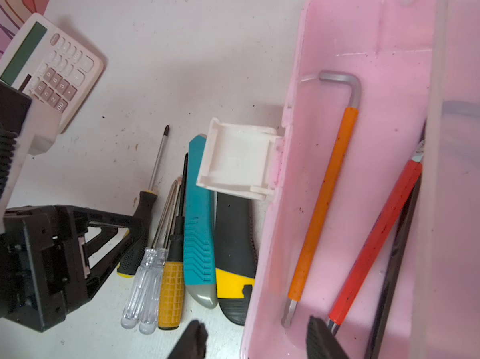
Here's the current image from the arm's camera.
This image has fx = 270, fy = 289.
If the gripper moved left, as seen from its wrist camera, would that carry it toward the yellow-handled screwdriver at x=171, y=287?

Yes

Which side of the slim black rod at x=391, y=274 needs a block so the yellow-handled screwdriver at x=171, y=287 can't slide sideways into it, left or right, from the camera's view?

Left

